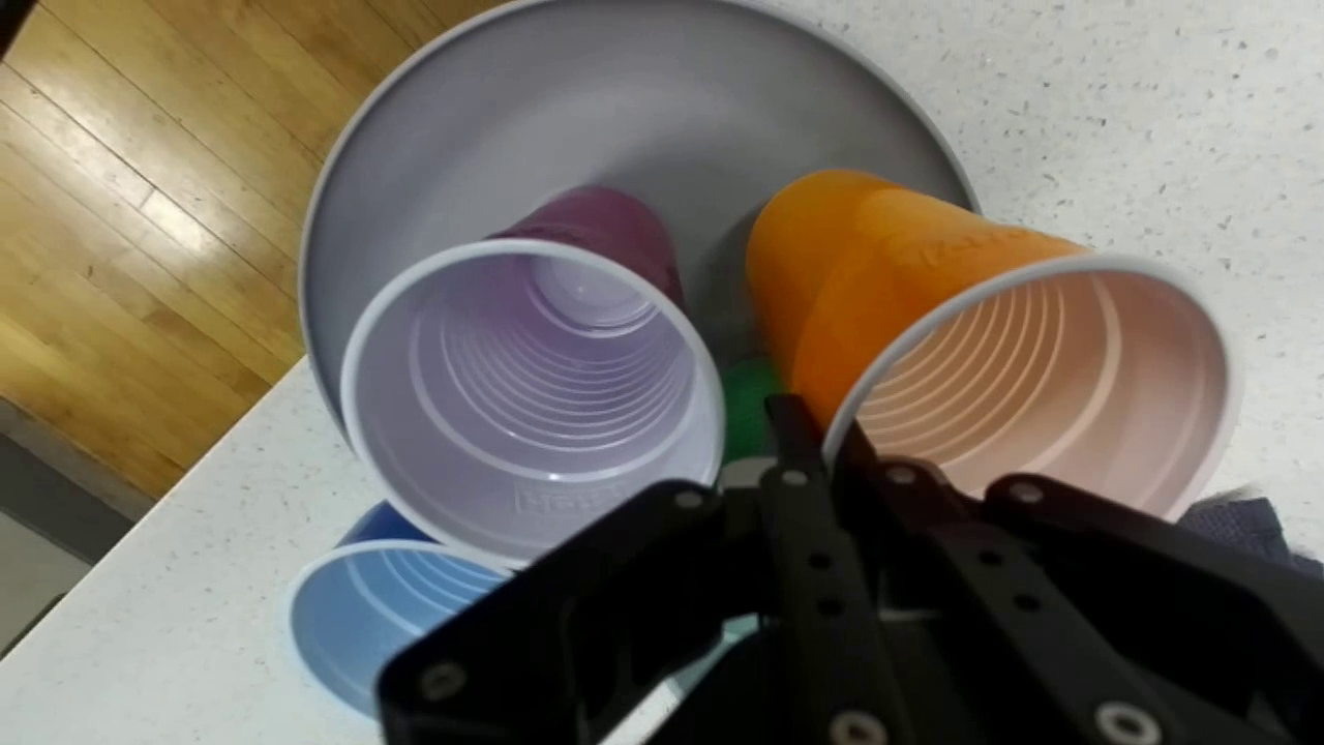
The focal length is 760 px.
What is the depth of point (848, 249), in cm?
17.5
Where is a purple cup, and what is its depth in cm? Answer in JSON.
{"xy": [531, 389], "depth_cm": 25.8}
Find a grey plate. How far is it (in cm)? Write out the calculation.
Location: (683, 101)
Edges: (305, 234), (935, 133)
Span in pixels = sqrt((935 - 305)^2 + (234 - 133)^2) = 638 px
Actual span ≈ 22.3 cm
Depth = focal length * actual span / span in pixels = 760 * 22.3 / 638 = 26.6 cm
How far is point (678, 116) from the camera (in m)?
0.261
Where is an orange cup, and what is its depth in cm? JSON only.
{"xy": [1018, 353], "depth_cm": 20.4}
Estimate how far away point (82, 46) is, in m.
1.087
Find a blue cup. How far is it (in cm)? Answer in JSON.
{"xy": [393, 583], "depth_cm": 27.0}
